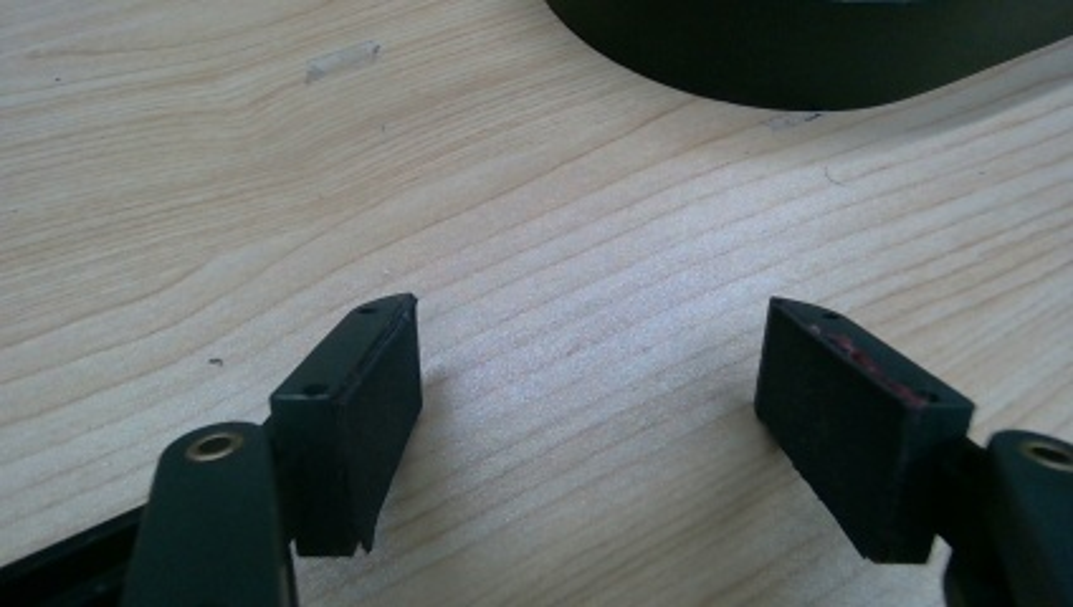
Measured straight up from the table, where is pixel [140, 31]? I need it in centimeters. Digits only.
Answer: 0.0
